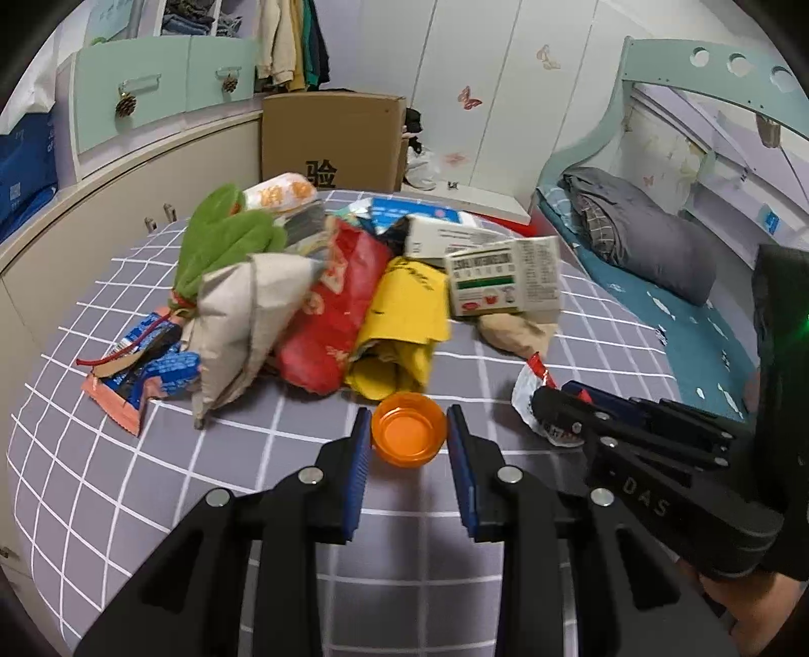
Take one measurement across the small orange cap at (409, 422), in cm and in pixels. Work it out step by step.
Actual span: about 3.1 cm
Edges: (409, 391), (409, 468)
Apparent span = 468 - 391 = 77 px
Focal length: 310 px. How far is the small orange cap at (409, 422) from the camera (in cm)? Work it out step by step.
Depth = focal length * actual span / apparent span = 310 * 3.1 / 77 = 12.5 cm
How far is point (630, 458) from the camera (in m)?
0.083
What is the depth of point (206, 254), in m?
0.133
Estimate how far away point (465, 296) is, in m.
0.206
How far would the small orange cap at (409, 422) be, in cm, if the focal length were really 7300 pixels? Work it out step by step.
Depth = focal length * actual span / apparent span = 7300 * 3.1 / 77 = 293.9 cm
